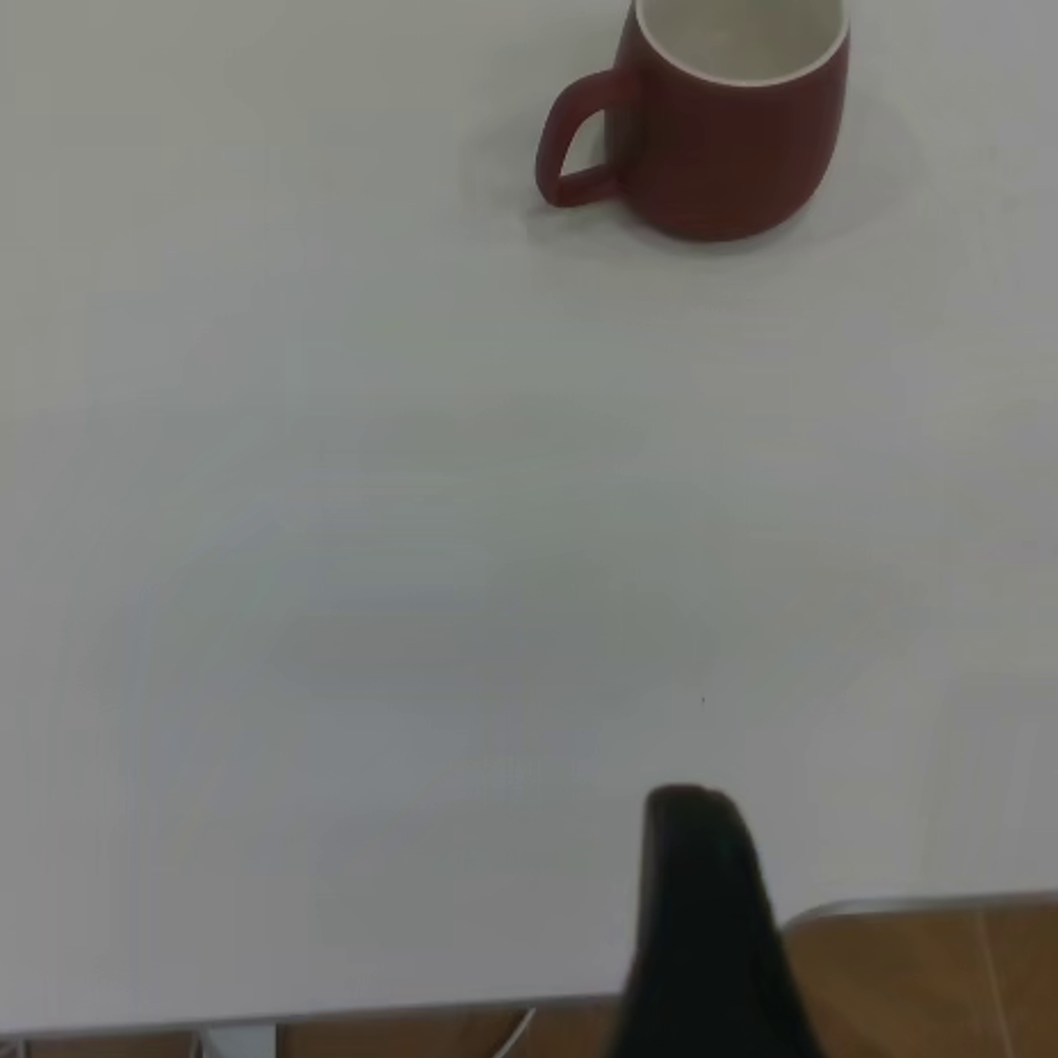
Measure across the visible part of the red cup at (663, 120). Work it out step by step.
True size ≈ 11.2 cm
Opposite edges: (548, 120), (840, 120)
Apparent size = 840 - 548 = 292 px
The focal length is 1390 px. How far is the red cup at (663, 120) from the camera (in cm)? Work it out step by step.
Distance from the camera = focal length × true size / apparent size = 1390 × 11.2 / 292 = 53.3 cm
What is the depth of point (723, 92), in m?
0.50
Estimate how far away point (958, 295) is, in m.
0.56
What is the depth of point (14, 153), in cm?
60.7
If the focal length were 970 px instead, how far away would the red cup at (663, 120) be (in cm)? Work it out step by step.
Distance from the camera = focal length × true size / apparent size = 970 × 11.2 / 292 = 37.2 cm
